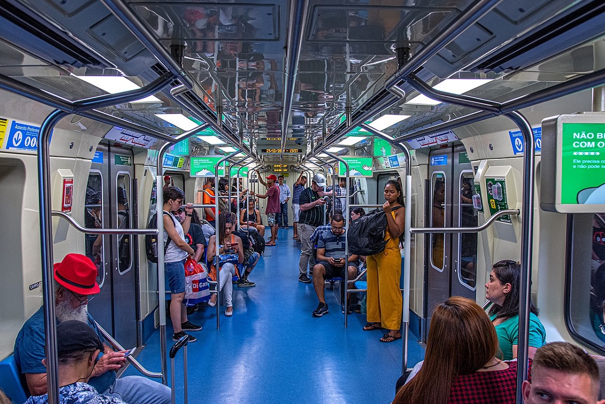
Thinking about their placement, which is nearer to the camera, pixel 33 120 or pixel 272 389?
pixel 33 120

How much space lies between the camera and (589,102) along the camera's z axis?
106 inches

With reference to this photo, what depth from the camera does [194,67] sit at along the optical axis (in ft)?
8.43

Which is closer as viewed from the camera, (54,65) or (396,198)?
(54,65)

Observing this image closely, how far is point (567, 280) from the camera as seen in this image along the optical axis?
3.19 metres

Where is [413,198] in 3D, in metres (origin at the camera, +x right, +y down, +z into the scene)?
(1.65, -0.06, 6.04)

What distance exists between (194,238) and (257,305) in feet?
5.84

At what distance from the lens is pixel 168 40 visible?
2.08 m

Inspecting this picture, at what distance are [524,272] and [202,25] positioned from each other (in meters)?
1.76

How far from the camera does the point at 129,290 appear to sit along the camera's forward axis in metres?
5.36

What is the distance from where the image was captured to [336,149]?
9.05 meters

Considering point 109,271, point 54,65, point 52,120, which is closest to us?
point 52,120

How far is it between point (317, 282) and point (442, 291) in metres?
1.86

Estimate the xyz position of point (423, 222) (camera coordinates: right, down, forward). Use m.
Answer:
(1.76, 0.30, 5.95)

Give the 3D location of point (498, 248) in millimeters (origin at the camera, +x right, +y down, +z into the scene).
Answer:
(1850, 438, 3854)

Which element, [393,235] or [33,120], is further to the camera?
[393,235]

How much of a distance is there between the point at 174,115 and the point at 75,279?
2196 millimetres

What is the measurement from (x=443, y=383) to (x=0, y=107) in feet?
9.81

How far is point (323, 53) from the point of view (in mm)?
2276

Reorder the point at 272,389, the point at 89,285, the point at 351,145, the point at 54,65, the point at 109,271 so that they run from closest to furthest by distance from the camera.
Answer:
the point at 54,65 → the point at 89,285 → the point at 272,389 → the point at 109,271 → the point at 351,145

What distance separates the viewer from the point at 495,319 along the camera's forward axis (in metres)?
2.79

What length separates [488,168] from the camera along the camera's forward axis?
387 centimetres

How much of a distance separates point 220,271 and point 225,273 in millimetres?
89
